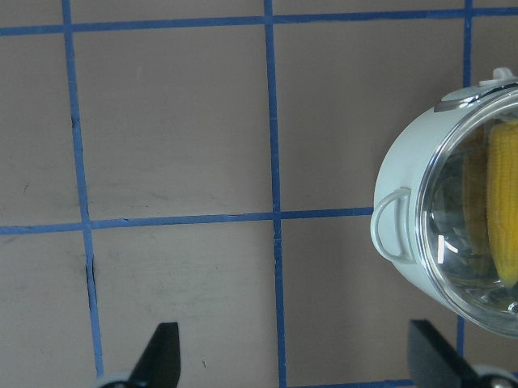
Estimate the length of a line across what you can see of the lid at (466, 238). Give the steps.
True size ≈ 19.0 cm
Opposite edges: (466, 115), (466, 317)
Apparent size = 317 - 115 = 202 px
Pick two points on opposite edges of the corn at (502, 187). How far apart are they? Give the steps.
True size ≈ 17.1 cm
Opposite edges: (502, 124), (502, 280)
Apparent size = 280 - 124 = 156 px
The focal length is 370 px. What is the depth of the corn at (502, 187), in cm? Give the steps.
Distance from the camera = focal length * true size / apparent size = 370 * 17.1 / 156 = 40.6 cm
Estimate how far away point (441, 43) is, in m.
0.456
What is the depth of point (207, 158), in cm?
46.3
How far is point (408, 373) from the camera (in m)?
0.501
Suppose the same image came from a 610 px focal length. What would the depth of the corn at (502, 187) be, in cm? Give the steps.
Distance from the camera = focal length * true size / apparent size = 610 * 17.1 / 156 = 66.9 cm
